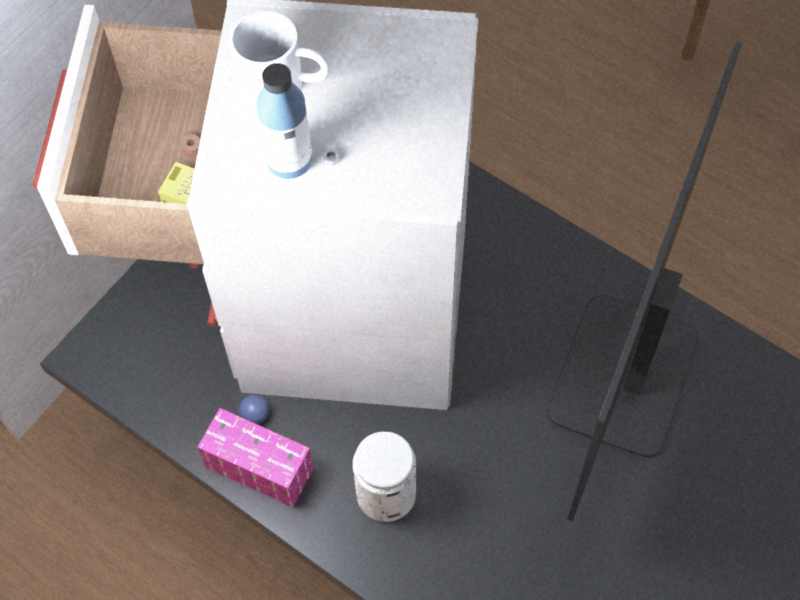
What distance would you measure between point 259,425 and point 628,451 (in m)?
0.521

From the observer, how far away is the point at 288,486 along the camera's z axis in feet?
5.932

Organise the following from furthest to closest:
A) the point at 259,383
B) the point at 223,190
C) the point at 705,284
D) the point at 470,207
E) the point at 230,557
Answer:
the point at 705,284 > the point at 230,557 > the point at 470,207 > the point at 259,383 > the point at 223,190

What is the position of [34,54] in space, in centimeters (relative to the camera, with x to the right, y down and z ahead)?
(-55.2, -37.1, 205.8)

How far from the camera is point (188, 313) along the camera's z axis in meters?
2.017

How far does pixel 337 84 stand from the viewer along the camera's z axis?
61.87 inches

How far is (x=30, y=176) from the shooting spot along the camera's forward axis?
2225 millimetres

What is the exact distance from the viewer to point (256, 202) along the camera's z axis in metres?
1.499

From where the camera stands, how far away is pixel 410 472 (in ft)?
5.766

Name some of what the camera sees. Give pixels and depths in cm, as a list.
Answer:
- gear (190, 141): 172.8 cm
- ball (254, 409): 190.1 cm

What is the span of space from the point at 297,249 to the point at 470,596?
0.561m

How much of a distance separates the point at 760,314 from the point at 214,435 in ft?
4.541

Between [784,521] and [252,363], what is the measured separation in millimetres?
758

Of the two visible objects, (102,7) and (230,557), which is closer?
(102,7)

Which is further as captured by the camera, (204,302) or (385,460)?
(204,302)

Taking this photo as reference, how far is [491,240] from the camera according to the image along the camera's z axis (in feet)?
6.788

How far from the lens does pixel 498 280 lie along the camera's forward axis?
2037 millimetres

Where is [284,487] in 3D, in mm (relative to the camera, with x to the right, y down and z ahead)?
(-154, 249, 1811)
